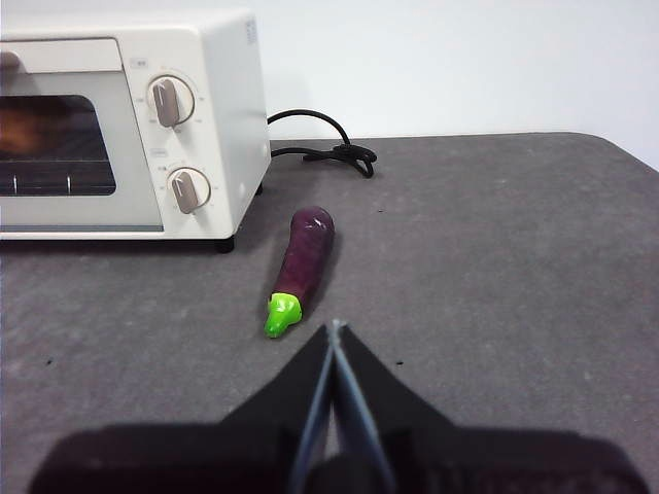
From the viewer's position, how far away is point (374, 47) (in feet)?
2.33

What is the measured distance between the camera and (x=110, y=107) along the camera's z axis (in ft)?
1.23

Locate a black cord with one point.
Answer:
(354, 153)

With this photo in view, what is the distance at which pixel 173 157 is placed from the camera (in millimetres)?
390

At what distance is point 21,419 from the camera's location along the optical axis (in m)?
0.29

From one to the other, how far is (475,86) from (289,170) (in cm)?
33.1

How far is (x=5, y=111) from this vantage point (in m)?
0.38

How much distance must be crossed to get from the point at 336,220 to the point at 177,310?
0.21 m

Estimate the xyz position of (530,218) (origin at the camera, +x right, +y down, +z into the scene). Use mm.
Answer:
(214, -30, 517)

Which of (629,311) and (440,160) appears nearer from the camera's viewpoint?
(629,311)

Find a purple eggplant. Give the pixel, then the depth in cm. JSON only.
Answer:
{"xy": [301, 267], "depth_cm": 38.0}

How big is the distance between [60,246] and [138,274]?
0.374ft

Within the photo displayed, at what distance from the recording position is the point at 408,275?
0.42 meters

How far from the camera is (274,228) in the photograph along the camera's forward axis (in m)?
0.51

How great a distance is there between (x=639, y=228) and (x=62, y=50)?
21.97 inches

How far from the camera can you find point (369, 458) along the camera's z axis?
3.23 inches

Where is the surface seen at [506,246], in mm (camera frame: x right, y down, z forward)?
(168, 1, 465)

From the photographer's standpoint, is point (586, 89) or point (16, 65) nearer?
point (16, 65)

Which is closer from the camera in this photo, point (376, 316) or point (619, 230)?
point (376, 316)
